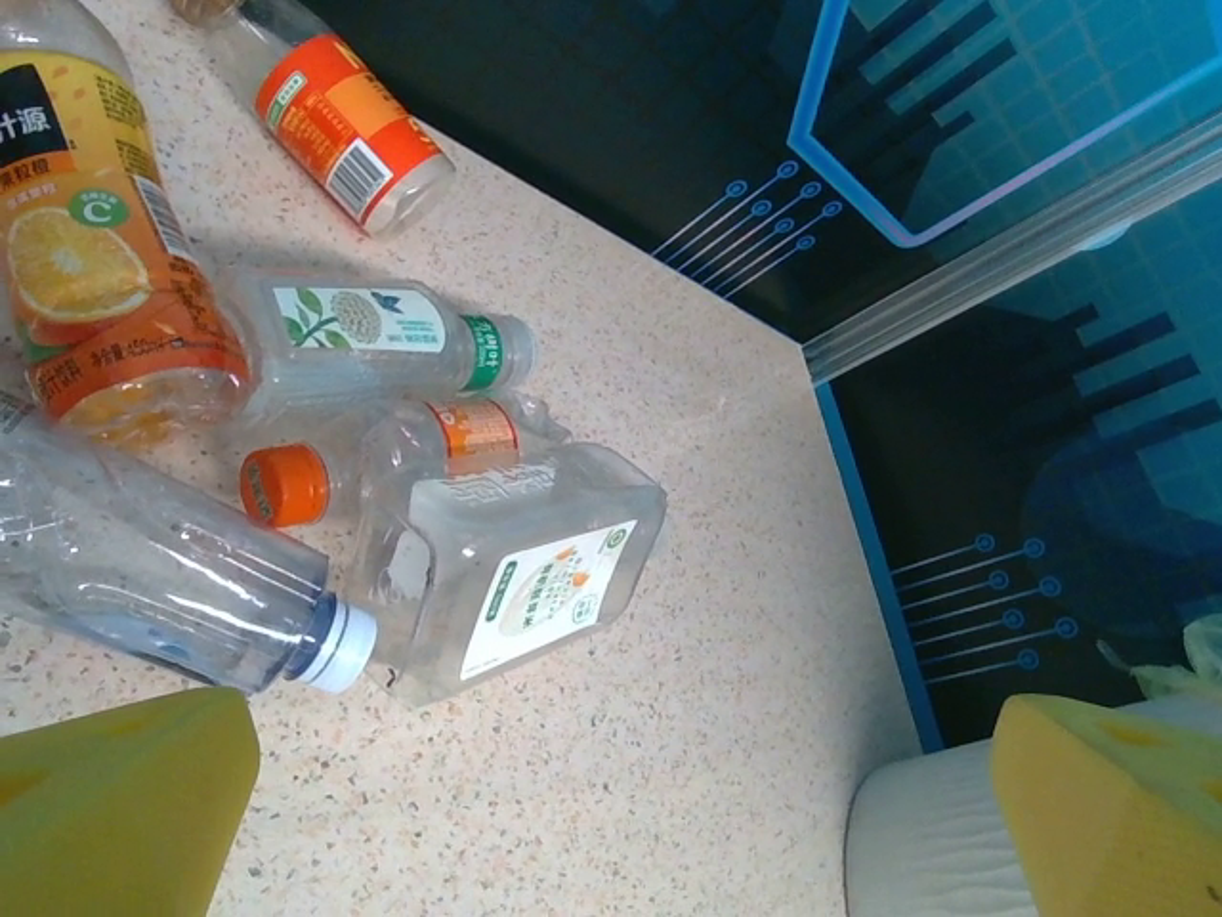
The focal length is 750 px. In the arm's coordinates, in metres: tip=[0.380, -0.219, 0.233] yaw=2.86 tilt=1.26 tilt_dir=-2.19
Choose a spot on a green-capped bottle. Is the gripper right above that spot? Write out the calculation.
Green-capped bottle: pixel (373, 341)
Going straight down, the gripper lands at: (82, 882)
Gap right in the image ≈ 0.014 m
Gap up in the image ≈ 0.189 m
Image right, in the arm's axes = (cos(yaw), sin(yaw)) = (cos(2.86), sin(2.86)) = (-0.961, 0.278)
Image up, in the arm's axes = (-sin(yaw), cos(yaw)) = (-0.278, -0.961)
Move = gap right × image right + gap up × image up = 0.014 × (-0.961, 0.278) + 0.189 × (-0.278, -0.961) = (-0.066, -0.178) m
New position = tip + move = (0.380, -0.219) + (-0.066, -0.178) = (0.314, -0.397) m
Distance to move = √((-0.066)² + (-0.178)²) = 0.190 m
Lined up (within 0.02 m)? 0.190 ≥ 0.02, so no
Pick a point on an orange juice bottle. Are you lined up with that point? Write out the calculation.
Orange juice bottle: pixel (96, 268)
Going straight down, the gripper lands at: (82, 882)
Gap right in the image ≈ -0.078 m
Gap up in the image ≈ 0.157 m
Image right, in the arm's axes = (cos(yaw), sin(yaw)) = (cos(2.86), sin(2.86)) = (-0.961, 0.278)
Image up, in the arm's axes = (-sin(yaw), cos(yaw)) = (-0.278, -0.961)
Move = gap right × image right + gap up × image up = -0.078 × (-0.961, 0.278) + 0.157 × (-0.278, -0.961) = (0.031, -0.173) m
New position = tip + move = (0.380, -0.219) + (0.031, -0.173) = (0.411, -0.392) m
Distance to move = √(0.031² + (-0.173)²) = 0.176 m
Lined up (within 0.02 m)? 0.176 ≥ 0.02, so no
